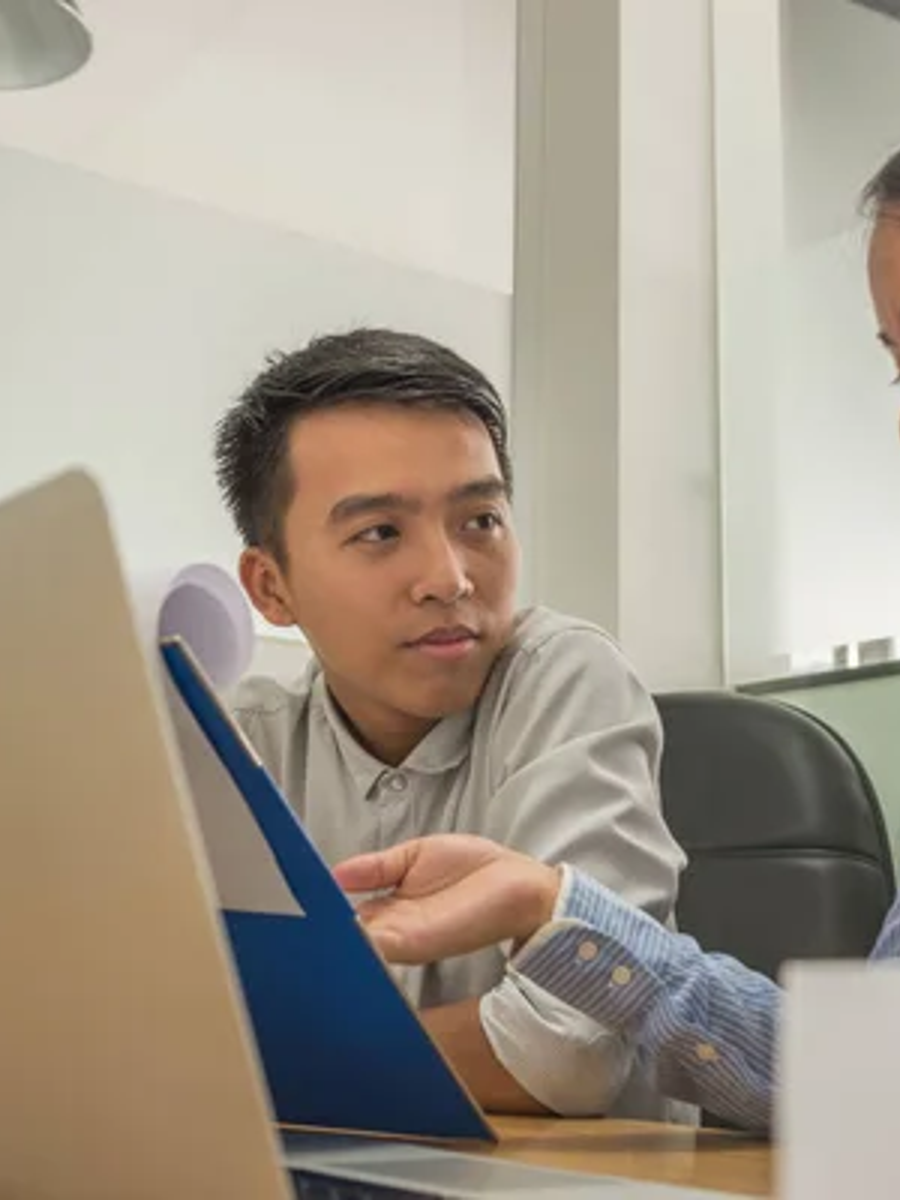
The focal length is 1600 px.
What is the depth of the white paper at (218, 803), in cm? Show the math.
Edge pixels: (191, 563), (269, 915)
Actual size ≈ 12.7 cm
Size in pixels = √((269 − 191)² + (915 − 563)²) = 361 px
Depth = focal length × actual size ÷ size in pixels = 1600 × 12.7 ÷ 361 = 56.3 cm
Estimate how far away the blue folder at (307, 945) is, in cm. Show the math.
Edge pixels: (165, 638), (481, 1142)
Actual size ≈ 22.7 cm
Size in pixels = √((481 − 165)² + (1142 − 638)²) = 595 px
Depth = focal length × actual size ÷ size in pixels = 1600 × 22.7 ÷ 595 = 61.0 cm
